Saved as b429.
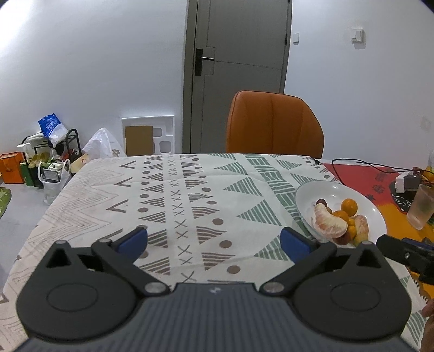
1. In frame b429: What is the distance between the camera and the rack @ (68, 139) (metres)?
1.387 meters
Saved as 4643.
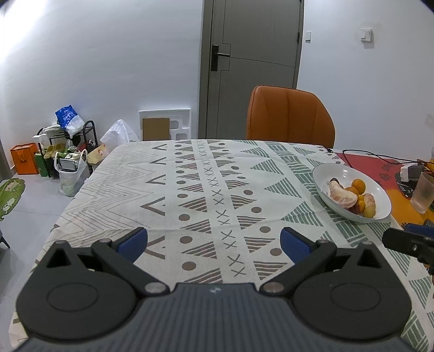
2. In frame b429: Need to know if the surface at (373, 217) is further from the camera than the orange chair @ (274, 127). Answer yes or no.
no
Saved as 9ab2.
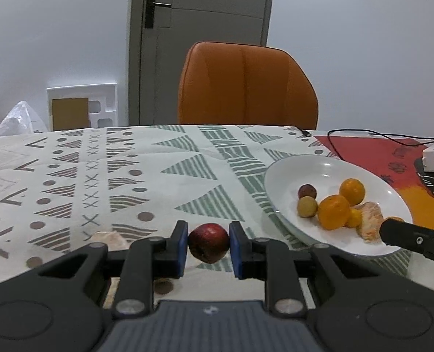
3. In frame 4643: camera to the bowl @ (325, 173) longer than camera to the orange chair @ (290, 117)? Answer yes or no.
no
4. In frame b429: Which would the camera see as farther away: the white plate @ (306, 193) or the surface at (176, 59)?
the surface at (176, 59)
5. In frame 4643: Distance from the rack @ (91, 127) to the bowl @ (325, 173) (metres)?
1.827 meters
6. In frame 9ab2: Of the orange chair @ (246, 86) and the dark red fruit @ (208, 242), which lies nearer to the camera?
the dark red fruit
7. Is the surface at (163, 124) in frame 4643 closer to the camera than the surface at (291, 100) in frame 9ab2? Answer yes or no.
no
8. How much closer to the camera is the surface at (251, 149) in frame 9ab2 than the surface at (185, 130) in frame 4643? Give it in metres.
1.277 meters
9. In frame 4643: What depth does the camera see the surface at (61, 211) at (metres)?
1.252 meters
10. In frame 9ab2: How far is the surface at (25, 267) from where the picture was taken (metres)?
0.203 meters
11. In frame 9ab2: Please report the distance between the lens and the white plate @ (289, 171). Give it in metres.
0.364 meters
